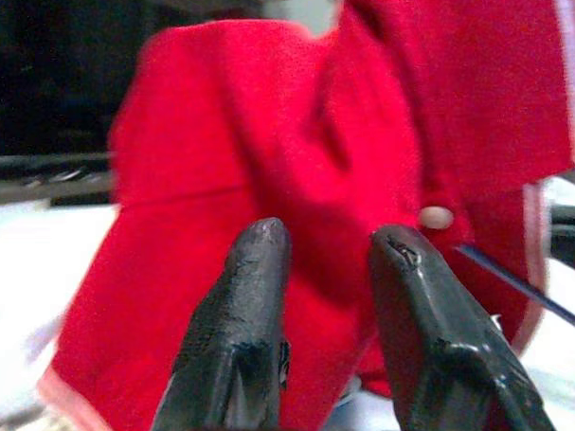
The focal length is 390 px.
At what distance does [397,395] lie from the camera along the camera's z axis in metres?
0.071

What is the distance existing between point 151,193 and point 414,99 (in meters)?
0.106

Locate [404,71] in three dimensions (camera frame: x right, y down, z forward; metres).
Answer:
(0.034, -0.042, 0.111)

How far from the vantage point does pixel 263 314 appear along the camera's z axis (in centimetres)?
6.3

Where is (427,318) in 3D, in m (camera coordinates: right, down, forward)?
(0.023, 0.017, 0.063)

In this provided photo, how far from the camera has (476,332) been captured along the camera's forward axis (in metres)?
0.061

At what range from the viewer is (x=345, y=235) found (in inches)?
4.03

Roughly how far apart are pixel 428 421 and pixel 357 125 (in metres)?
0.079

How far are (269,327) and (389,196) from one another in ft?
0.185

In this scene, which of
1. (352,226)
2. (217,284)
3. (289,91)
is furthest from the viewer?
(289,91)

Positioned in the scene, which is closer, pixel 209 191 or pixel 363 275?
pixel 363 275

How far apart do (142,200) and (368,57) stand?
101 mm

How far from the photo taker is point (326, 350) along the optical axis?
0.108 meters

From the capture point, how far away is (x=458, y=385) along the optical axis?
2.28 inches

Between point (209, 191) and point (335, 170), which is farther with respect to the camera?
point (209, 191)

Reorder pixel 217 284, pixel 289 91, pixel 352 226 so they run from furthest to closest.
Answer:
pixel 289 91, pixel 352 226, pixel 217 284

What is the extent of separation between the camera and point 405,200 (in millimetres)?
105

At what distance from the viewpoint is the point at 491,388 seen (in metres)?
0.056

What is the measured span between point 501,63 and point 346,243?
0.219ft

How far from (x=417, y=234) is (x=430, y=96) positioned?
0.161 ft

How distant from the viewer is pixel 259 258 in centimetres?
7.4

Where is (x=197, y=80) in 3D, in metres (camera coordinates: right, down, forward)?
(-0.036, -0.055, 0.155)

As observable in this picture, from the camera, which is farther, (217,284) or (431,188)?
(431,188)
